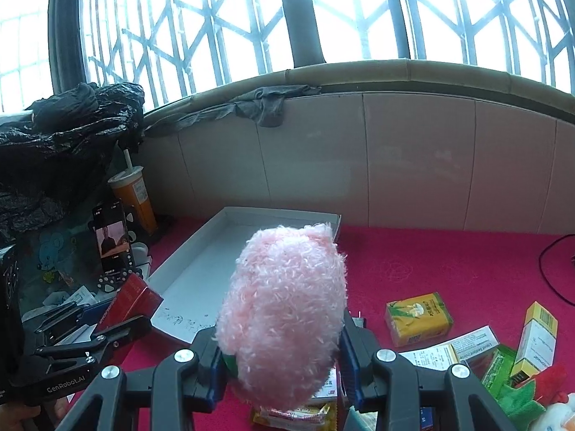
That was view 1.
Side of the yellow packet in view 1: right.
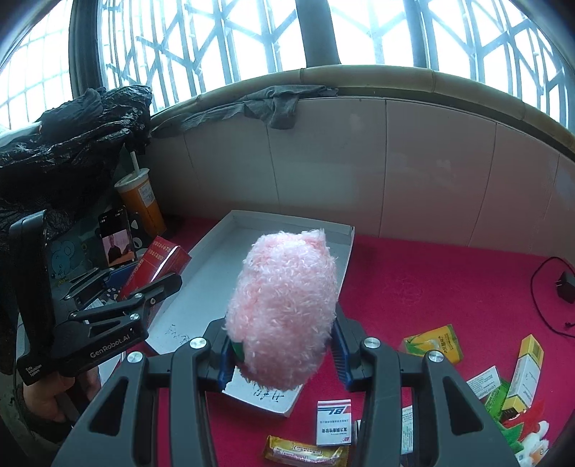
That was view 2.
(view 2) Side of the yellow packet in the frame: right.
